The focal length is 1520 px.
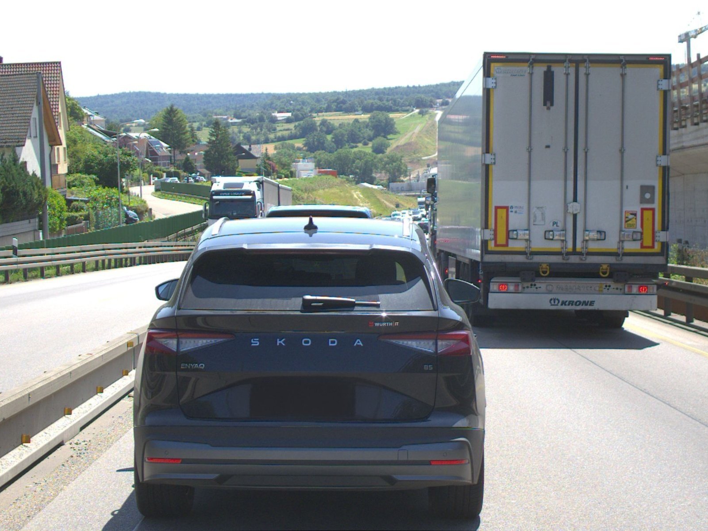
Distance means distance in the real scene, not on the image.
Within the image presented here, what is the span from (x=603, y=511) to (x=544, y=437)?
2.94 m

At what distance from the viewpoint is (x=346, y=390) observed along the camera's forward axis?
23.0ft

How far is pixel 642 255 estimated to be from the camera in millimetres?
20461

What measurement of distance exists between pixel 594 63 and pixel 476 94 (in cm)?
510

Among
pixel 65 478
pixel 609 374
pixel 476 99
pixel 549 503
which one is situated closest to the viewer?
pixel 549 503

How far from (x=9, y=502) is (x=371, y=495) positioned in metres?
2.60

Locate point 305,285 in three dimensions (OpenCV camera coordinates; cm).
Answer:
(-22, 9, 713)

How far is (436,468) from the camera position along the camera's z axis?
23.0 feet

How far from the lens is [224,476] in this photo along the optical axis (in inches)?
274

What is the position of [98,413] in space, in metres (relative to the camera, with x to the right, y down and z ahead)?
(-2.02, 1.16, 12.01)

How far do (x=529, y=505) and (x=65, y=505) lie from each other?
262 centimetres

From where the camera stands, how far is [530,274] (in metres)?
21.0

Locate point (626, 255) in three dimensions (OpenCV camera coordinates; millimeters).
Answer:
(3702, -139, 20624)

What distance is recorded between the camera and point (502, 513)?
816 cm

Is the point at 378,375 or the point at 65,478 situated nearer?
the point at 378,375

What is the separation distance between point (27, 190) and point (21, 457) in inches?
2669

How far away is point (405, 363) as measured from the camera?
23.2 feet

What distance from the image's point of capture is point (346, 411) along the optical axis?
6989 millimetres

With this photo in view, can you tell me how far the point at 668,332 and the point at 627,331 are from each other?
2.04 ft

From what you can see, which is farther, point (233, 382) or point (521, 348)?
point (521, 348)

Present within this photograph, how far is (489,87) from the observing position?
22484mm

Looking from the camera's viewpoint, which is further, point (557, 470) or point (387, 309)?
point (557, 470)

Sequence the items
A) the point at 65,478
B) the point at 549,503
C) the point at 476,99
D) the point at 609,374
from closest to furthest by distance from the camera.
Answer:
the point at 549,503, the point at 65,478, the point at 609,374, the point at 476,99
